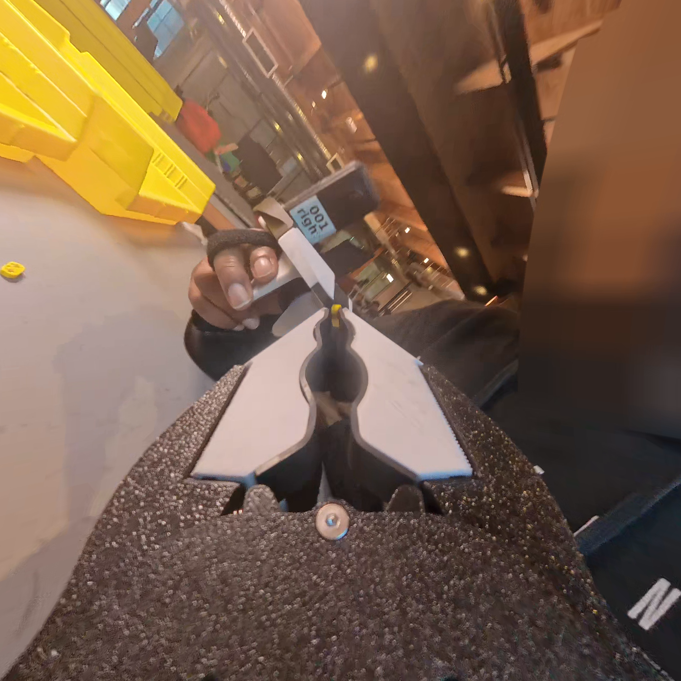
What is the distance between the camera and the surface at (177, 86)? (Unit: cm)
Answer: 398.2 cm
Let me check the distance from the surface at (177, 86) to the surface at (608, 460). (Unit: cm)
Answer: 579.3 cm
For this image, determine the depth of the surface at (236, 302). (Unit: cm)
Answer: 17.9 cm
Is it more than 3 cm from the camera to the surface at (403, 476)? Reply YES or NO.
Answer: YES
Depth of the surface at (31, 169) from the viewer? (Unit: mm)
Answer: 291 mm
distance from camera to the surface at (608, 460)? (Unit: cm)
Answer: 21.9 cm
